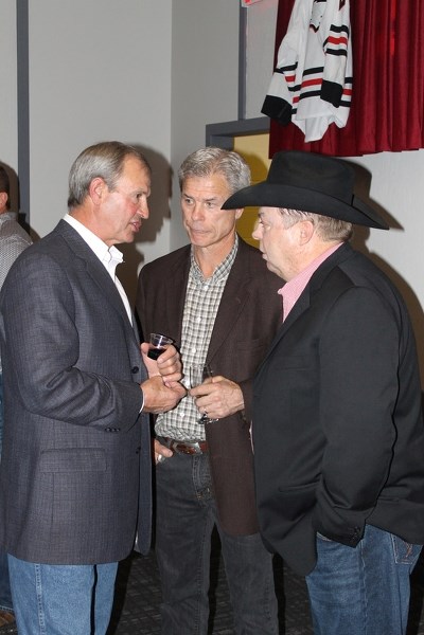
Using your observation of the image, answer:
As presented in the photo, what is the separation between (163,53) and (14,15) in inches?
43.1

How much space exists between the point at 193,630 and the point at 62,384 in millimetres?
1144

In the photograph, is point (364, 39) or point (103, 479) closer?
point (103, 479)

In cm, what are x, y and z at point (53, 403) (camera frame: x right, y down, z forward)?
(-36, 20, 178)

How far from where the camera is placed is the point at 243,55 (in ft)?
15.4

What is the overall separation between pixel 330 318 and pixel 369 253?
2358 millimetres

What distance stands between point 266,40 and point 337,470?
136 inches

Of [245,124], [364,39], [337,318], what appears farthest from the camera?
[245,124]

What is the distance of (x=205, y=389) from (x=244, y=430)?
0.28m

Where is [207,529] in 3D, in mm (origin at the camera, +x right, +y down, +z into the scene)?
(-15, 665, 2439)

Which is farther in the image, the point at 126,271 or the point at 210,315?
the point at 126,271

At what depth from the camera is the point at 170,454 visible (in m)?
2.36

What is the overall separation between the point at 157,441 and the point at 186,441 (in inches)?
3.7

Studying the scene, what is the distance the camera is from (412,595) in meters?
3.39

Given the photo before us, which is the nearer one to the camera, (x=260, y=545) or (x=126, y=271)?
(x=260, y=545)

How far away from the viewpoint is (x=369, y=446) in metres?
1.61

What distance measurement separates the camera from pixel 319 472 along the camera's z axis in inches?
69.1

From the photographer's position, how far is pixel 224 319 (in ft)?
7.67

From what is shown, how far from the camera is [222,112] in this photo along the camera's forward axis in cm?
494

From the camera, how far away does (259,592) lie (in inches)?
90.7

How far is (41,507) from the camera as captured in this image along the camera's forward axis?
184 centimetres

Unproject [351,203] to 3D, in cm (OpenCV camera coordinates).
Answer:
(33, -27, 182)

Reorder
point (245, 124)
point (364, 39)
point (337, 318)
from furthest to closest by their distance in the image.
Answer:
point (245, 124) → point (364, 39) → point (337, 318)
